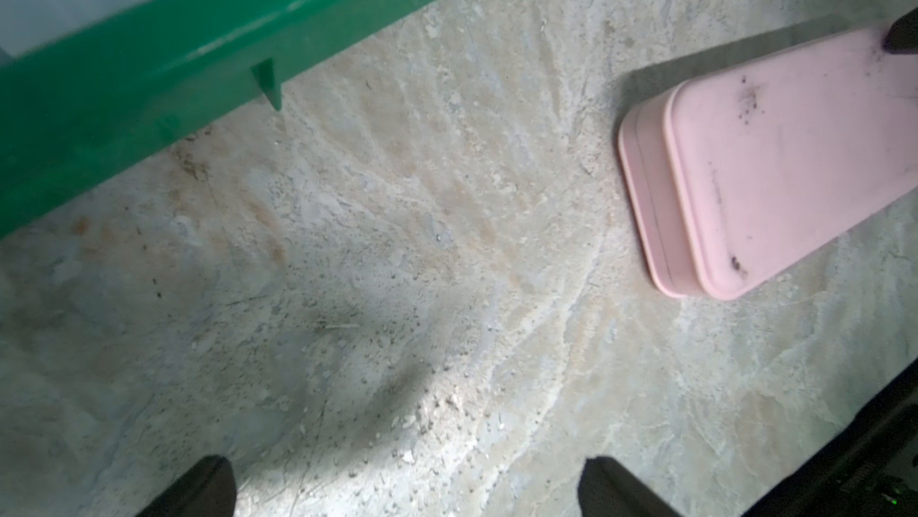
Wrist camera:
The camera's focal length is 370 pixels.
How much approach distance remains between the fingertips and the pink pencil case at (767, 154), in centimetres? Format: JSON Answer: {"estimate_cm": 10.1}
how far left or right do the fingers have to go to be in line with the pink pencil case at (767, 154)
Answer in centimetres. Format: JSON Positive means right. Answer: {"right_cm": 15.8}
